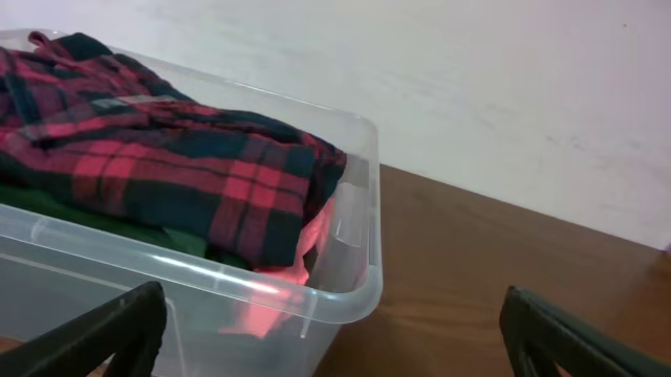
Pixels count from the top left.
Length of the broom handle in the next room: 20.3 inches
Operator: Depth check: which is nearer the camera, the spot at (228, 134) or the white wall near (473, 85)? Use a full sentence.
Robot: Of the spot at (228, 134) and the white wall near (473, 85), the shallower in depth is the spot at (228, 134).
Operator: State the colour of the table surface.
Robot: The table surface is brown.
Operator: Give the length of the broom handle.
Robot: 20.3 inches
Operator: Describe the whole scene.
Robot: A clear plastic bin holding fabric items, with a red and dark plaid cloth on top, sits on a brown surface on the left. A plain pale wall is behind it, and two black gripper fingers reach in from the lower corners.
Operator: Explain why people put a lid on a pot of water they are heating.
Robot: A lid keeps heat in, so the water boils sooner.
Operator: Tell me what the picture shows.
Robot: The picture shows a gripper's two dark fingers near a see-through bin of cloth items, in front of a plain pale wall.
